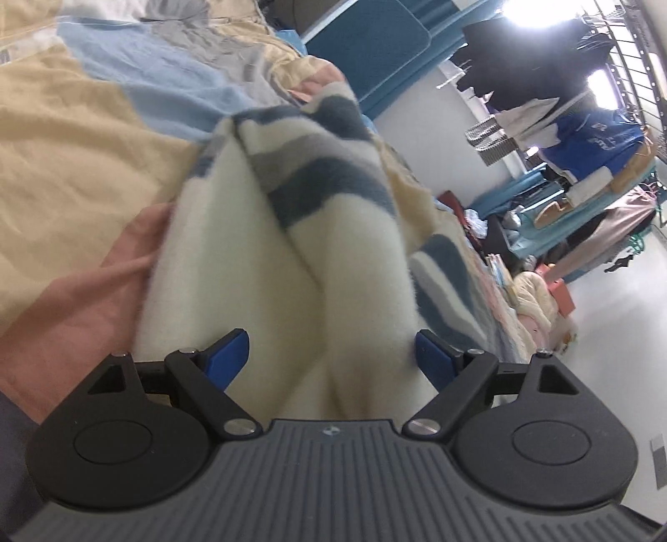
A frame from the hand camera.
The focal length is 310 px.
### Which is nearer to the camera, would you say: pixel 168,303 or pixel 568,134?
Pixel 168,303

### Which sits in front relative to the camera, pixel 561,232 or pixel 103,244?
Pixel 103,244

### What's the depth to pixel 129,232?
About 14.6 cm

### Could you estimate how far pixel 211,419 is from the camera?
About 6.1 cm

